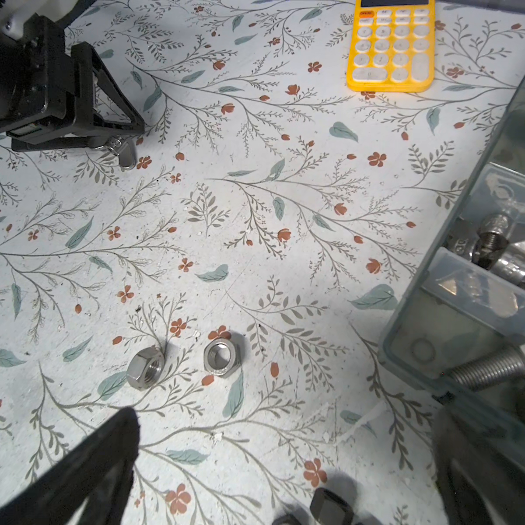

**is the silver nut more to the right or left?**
Left

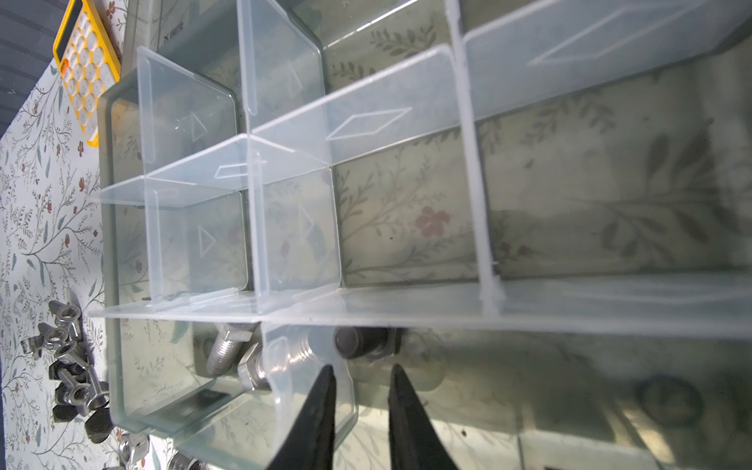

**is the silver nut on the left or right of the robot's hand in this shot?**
Left

